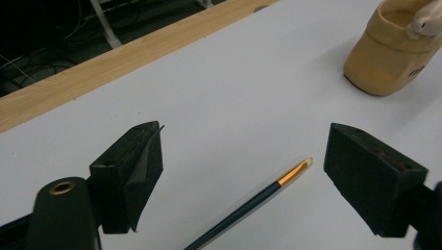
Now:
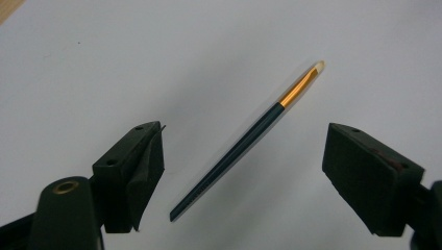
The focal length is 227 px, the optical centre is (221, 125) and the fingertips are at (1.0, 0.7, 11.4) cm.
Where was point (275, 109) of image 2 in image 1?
[274, 186]
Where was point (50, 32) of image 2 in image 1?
[121, 102]
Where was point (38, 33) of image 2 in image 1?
[112, 101]
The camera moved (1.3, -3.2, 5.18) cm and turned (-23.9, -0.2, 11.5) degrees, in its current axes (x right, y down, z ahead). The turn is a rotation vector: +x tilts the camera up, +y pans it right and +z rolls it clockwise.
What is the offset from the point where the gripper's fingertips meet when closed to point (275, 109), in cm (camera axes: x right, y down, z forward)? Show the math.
Same point in image 1: (274, 186)
Lens distortion: small
Corrected for the turn = (274, 186) rotated by (23.9, 0.2, -11.5) degrees = (276, 79)
Disparity in y = 79 - 109 = -30 px
Pixels from centre = 79 - 125 = -46 px
Depth = (focal length × move down - pixels from centre × move ahead) / disparity = (227 × (-3.2) - (-46) × 5.18) / (-30) = (-726.4 - (-238.28)) / (-30) = -488.12 / (-30) = 16.3 cm
Right of the camera = (x - centre x) × depth / focal length = (275 - 221) × 16.3 / 227 = 3.9 cm
Down from the camera = (y - centre y) × depth / focal length = (109 - 125) × 16.3 / 227 = -1.1 cm
Offset = (right, down, depth) - fingertips = (3.9, -1.1, 16.3) - (1.0, 0.7, 11.4) = (2.9, -1.8, 4.9) cm
Would the fingertips close on that exact spot? no
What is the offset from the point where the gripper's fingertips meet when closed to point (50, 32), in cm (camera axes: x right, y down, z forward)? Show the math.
Same point in image 1: (121, 102)
Lens distortion: small
Corrected for the turn = (121, 102) rotated by (23.9, 0.2, -11.5) degrees = (97, 21)
Disparity in x = 97 - 50 = 47 px
Pixels from centre = 97 - 221 = -124 px
Depth = (focal length × move right - pixels from centre × move ahead) / disparity = (227 × 1.3 - (-124) × 5.18) / 47 = (295.1 - (-642.32)) / 47 = 937.42 / 47 = 19.9 cm
Right of the camera = (x - centre x) × depth / focal length = (50 - 221) × 19.9 / 227 = -15.0 cm
Down from the camera = (y - centre y) × depth / focal length = (32 - 125) × 19.9 / 227 = -8.2 cm
Offset = (right, down, depth) - fingertips = (-15.0, -8.2, 19.9) - (1.0, 0.7, 11.4) = (-16.0, -8.9, 8.5) cm
Would the fingertips close on that exact spot? no
